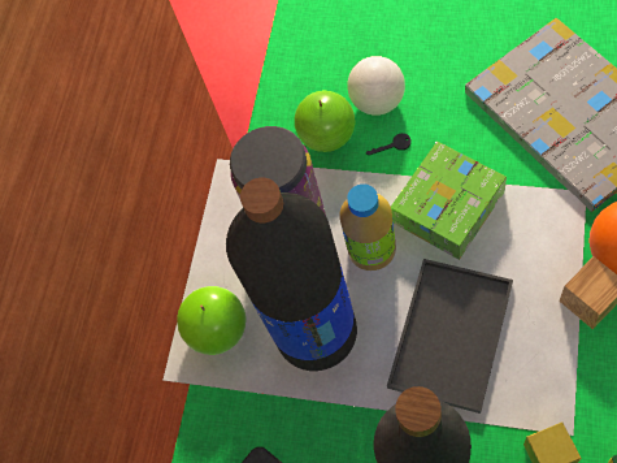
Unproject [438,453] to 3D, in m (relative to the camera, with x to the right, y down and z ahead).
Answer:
(0.094, 0.161, 0.628)

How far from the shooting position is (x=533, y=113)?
3.215 ft

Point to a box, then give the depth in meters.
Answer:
(448, 199), 0.925 meters

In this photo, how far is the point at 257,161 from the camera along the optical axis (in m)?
0.851

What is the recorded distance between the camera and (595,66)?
995 mm

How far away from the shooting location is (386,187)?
984 millimetres

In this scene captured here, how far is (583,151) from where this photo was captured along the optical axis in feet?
3.120

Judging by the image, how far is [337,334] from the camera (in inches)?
32.93

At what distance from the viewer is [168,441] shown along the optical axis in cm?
166.0

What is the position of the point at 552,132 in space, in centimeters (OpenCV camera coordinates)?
(27.3, -11.1, 96.7)

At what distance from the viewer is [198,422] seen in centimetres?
90.0

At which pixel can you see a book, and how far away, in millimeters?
(574, 113), 972 millimeters

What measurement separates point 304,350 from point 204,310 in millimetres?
114
